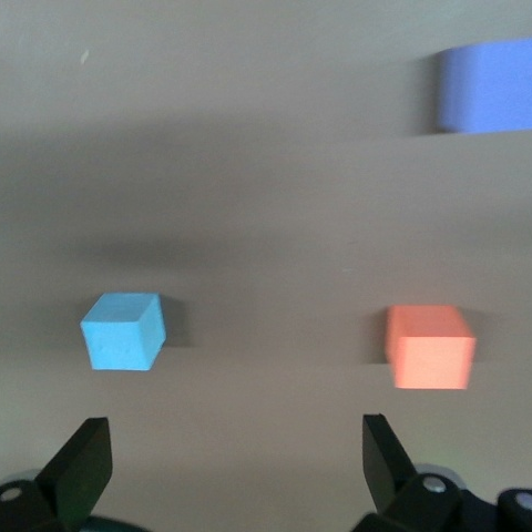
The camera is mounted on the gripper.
Homework: in the wrist camera image, how far above or below the gripper axis is the blue block at (504,85)? Round it. Say it as you would aloud.
=> seventeen centimetres up
Relative to my fingertips, how far to the side is the small light sky-blue matte cube at (123,326)? Round it. Say it as you would aloud.
=> thirteen centimetres left
The small orange-red matte cube at (429,337) right of the gripper? Return a boolean.
=> true
Estimate the camera's range to the small orange-red matte cube at (429,337). Round it. Say it as you would aloud.
=> forty centimetres
Is the blue block at (504,85) right of the gripper or left of it?
=> right
